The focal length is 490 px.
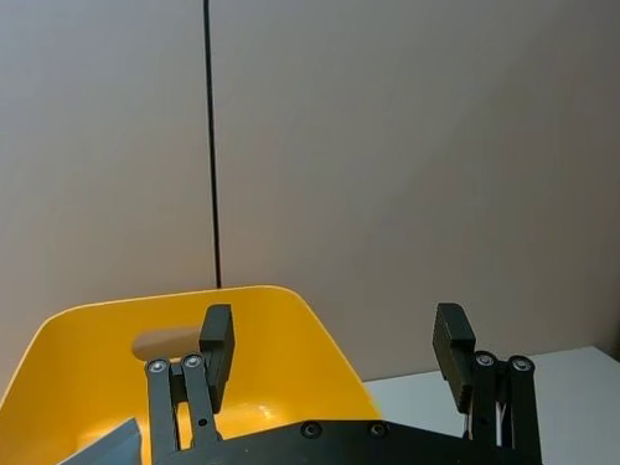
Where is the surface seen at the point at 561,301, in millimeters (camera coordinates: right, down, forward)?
(271, 75, 528)

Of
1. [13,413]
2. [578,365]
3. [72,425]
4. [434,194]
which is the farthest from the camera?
[578,365]

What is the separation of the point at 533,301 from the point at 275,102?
345 mm

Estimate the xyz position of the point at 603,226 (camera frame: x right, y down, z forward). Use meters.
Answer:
(0.307, -0.007, 0.509)

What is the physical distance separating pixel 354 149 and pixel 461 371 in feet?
0.966

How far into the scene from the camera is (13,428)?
0.913 feet

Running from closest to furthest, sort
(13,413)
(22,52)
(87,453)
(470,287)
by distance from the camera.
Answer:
(87,453) < (13,413) < (22,52) < (470,287)

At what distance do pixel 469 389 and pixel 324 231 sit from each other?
11.72 inches

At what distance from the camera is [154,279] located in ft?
1.341

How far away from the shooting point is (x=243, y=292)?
0.425m

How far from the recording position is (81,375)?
1.288 ft

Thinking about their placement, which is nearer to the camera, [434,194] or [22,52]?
[22,52]

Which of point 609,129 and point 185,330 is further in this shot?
point 609,129

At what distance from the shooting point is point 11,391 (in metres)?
0.289

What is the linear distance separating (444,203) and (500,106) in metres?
0.101

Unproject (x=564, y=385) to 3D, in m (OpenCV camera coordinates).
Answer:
(0.259, 0.155, 0.497)

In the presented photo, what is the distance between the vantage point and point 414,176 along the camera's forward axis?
441 mm

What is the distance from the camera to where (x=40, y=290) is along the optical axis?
0.387m

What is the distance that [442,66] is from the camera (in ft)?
1.358

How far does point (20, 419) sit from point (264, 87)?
0.283m

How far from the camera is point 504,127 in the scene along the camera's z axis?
0.446 m

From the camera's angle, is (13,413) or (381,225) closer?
(13,413)

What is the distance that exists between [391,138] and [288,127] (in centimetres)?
9.2
